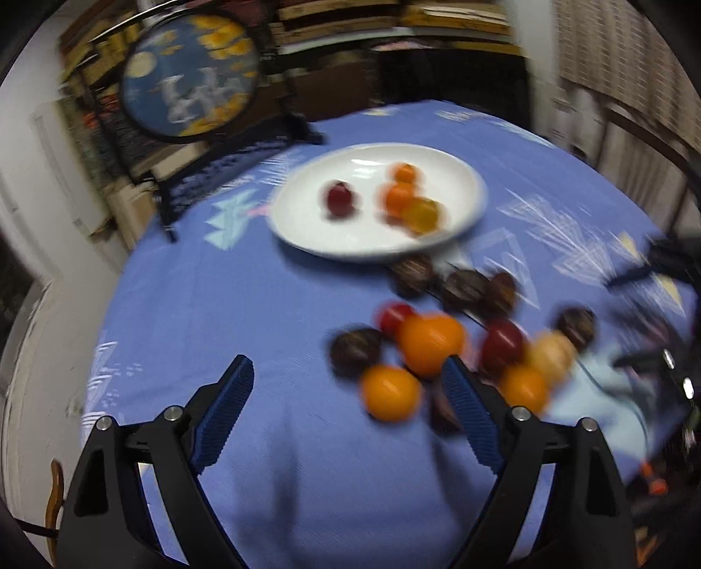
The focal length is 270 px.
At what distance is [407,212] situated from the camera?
0.26 metres

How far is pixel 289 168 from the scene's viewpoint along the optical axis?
0.47 meters

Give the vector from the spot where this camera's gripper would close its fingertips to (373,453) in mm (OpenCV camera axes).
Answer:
(17, 72, 19)

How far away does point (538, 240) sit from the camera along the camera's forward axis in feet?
0.78

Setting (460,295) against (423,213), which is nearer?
(460,295)

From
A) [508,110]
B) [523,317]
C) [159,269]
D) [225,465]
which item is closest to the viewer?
[225,465]

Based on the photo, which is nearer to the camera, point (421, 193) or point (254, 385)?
point (254, 385)

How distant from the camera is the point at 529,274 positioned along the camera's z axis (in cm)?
21.3

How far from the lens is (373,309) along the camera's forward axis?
0.743ft

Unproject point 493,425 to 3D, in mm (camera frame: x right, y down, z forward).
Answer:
(45, 42, 66)

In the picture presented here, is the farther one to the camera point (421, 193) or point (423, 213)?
point (421, 193)

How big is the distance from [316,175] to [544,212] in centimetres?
31.8

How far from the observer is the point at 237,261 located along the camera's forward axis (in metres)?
0.31

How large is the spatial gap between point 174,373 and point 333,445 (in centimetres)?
17.3

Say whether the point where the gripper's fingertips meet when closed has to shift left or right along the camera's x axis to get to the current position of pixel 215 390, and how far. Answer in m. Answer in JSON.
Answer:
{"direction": "left", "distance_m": 0.046}

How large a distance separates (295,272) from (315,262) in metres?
0.02

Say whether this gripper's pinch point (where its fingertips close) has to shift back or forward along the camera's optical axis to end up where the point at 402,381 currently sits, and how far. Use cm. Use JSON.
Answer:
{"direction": "forward", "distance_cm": 2.1}

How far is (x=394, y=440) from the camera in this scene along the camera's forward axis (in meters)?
0.15

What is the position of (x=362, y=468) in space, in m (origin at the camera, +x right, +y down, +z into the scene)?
(0.010, 0.115, 0.144)

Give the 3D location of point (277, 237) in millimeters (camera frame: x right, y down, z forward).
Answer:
(-86, -61, 321)

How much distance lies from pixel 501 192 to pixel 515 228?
0.08m

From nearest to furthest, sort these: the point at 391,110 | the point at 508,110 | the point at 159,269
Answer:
the point at 159,269 < the point at 391,110 < the point at 508,110

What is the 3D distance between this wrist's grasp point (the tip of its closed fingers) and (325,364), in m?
0.08

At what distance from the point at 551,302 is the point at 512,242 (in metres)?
0.08

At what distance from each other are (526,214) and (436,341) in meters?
0.23

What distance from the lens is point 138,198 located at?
1.02 m

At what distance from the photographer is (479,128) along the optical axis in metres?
0.44
